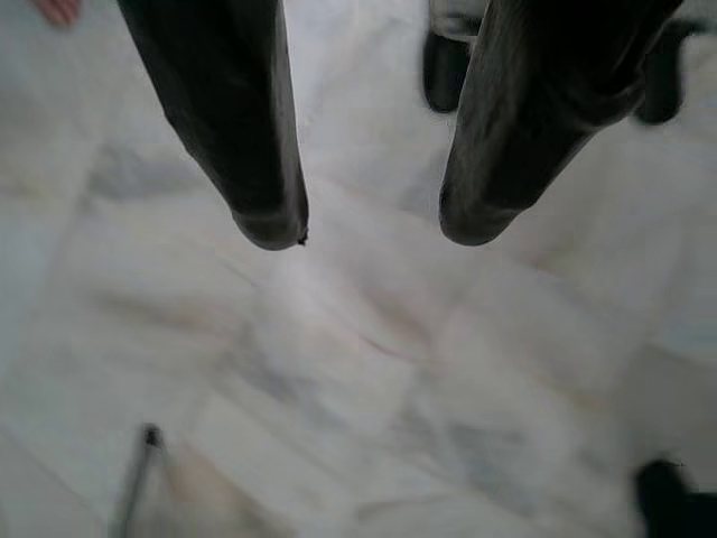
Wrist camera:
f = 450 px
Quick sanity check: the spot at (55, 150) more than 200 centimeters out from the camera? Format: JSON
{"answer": false}
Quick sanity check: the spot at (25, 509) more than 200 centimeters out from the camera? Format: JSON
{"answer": false}
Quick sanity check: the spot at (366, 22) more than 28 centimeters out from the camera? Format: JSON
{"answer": true}
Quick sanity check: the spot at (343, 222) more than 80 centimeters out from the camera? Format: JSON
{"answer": false}
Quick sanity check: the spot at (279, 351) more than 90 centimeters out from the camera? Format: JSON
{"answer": false}
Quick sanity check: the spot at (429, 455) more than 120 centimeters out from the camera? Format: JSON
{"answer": false}
